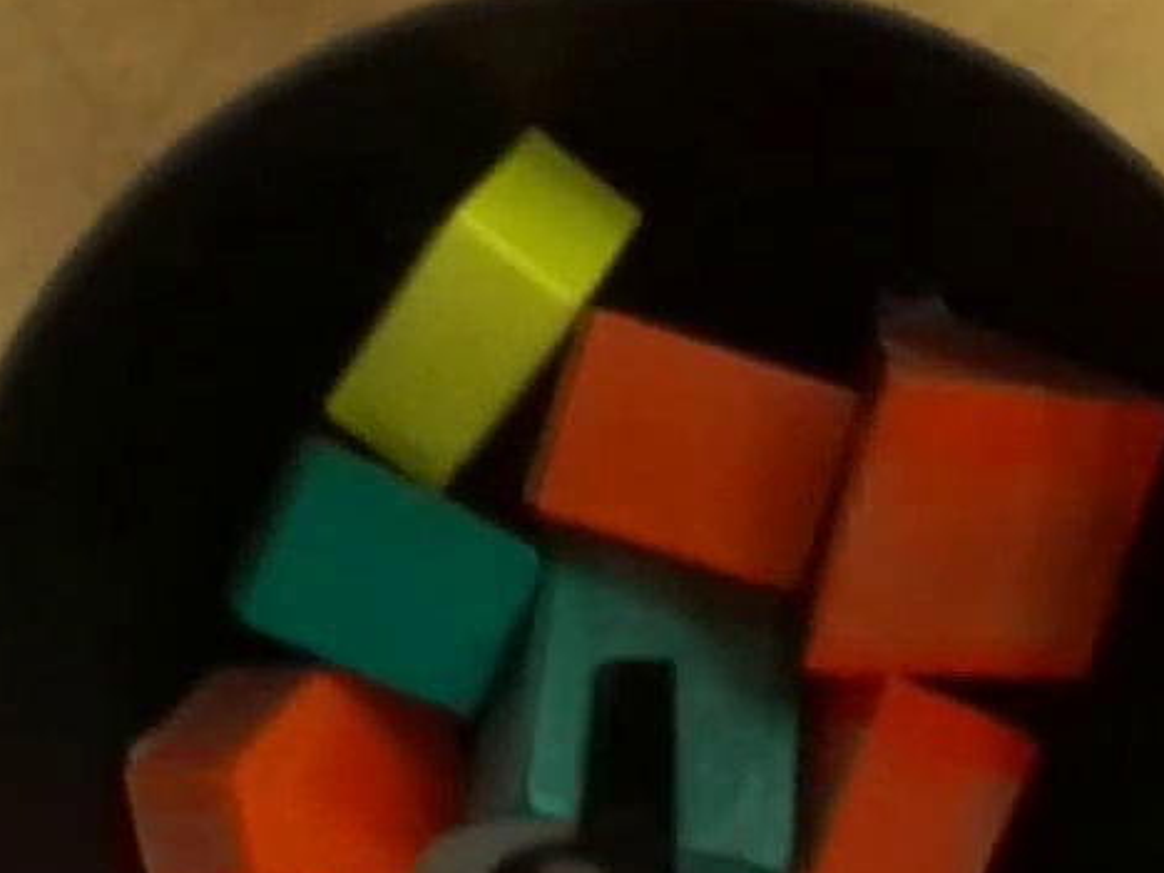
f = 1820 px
> Looking at the yellow cube at <483, 307>, how wide is it, in mm? Digits only.
20
> Sanity check: how long is the yellow cube at <483, 307> really, in mm? Digits only.
44
